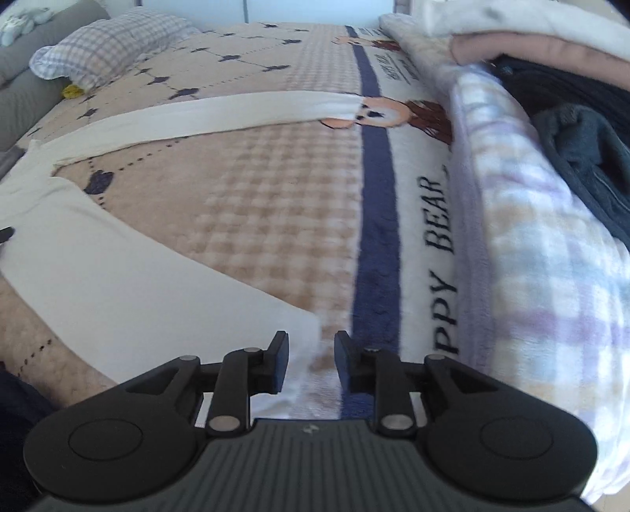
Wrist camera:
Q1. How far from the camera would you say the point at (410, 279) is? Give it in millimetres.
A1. 211 millimetres

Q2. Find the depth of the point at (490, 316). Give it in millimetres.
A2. 131 millimetres

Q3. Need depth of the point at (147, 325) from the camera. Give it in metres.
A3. 0.19 metres

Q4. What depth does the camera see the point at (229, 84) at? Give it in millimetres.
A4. 483 millimetres

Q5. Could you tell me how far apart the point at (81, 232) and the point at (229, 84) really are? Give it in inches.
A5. 16 inches

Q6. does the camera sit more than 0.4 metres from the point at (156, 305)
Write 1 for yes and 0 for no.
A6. 0

